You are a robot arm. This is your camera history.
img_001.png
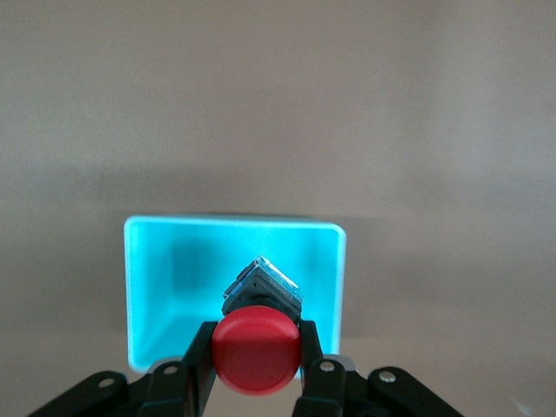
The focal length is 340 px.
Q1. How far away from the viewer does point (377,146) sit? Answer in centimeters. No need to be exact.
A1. 28 cm

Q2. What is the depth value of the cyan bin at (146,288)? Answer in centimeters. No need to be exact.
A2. 26 cm

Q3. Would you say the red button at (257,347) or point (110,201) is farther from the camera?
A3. point (110,201)

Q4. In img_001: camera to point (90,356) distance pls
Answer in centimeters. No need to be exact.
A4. 31 cm

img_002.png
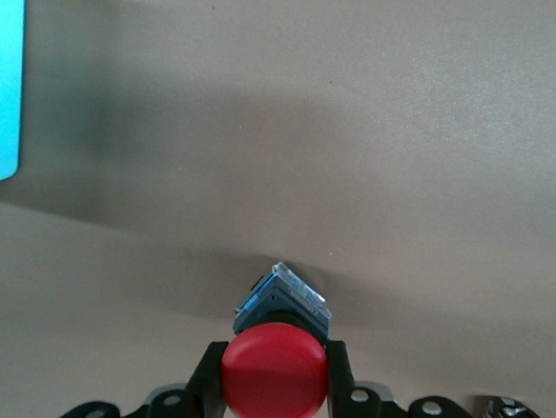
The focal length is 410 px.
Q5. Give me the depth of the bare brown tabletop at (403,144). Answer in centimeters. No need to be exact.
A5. 19 cm

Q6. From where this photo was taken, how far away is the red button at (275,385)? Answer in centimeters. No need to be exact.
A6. 14 cm

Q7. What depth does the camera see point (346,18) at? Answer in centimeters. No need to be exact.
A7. 18 cm

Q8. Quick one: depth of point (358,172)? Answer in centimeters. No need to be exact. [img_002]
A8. 20 cm

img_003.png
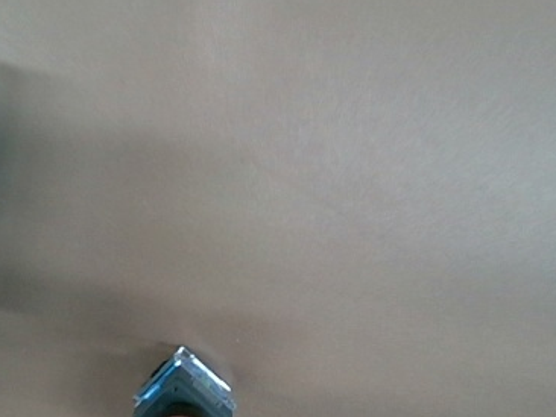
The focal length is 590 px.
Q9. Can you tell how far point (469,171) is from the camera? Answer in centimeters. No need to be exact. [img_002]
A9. 19 cm

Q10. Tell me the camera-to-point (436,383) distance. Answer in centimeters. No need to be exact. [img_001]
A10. 31 cm

